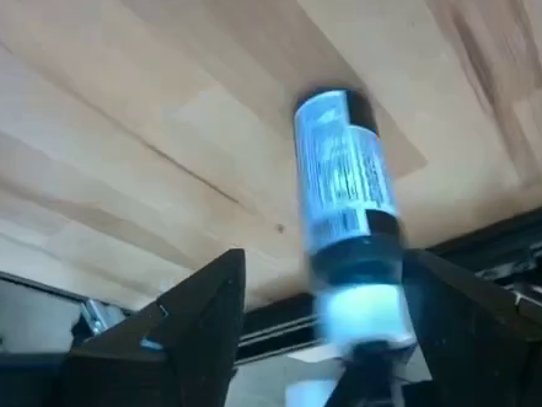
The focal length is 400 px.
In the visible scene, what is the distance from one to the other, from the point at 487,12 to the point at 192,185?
15.1cm

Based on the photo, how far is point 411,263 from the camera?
98 mm

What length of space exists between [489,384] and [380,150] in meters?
0.100

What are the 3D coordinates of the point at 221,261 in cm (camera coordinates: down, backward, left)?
(1.4, -9.8, 1.2)

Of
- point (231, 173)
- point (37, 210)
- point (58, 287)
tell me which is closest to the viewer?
point (231, 173)

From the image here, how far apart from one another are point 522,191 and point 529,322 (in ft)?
0.605

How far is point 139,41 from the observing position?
0.145 meters

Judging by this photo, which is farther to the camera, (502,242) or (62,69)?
(502,242)

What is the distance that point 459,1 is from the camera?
0.422 feet

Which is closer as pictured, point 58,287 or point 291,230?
point 291,230

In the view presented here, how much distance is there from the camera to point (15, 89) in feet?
0.531

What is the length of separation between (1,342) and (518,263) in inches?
14.42

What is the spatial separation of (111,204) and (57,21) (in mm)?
108

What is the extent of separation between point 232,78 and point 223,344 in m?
0.107

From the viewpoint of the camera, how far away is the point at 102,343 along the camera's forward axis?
0.062m

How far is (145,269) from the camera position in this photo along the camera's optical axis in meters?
0.292

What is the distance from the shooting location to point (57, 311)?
33.4cm

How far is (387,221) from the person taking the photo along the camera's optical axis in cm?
13.2

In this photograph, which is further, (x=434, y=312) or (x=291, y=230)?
(x=291, y=230)

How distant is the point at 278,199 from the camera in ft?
0.735

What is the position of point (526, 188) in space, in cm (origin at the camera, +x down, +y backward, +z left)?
(-0.8, -21.5, -14.3)

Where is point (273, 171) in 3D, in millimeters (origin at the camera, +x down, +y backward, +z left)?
(-16, -204, -2)

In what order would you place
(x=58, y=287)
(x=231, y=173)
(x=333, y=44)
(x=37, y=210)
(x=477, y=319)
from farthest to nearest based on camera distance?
(x=58, y=287) > (x=37, y=210) > (x=231, y=173) > (x=333, y=44) > (x=477, y=319)
